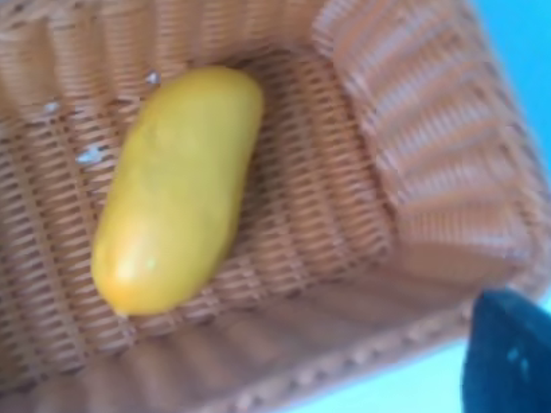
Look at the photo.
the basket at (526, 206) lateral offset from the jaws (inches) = 5.6 right
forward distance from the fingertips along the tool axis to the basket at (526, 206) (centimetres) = 19.2
